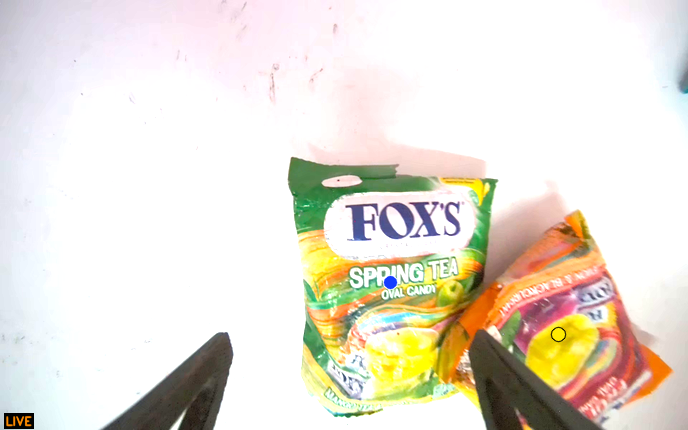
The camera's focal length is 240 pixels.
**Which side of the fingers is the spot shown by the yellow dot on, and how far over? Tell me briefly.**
Should be 13.3 cm right.

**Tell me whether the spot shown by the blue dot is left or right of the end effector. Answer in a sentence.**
The answer is right.

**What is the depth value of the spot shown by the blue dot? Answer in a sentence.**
It's 13.9 cm away.

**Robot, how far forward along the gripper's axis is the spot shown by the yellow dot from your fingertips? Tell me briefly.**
3.8 cm from the fingertips.

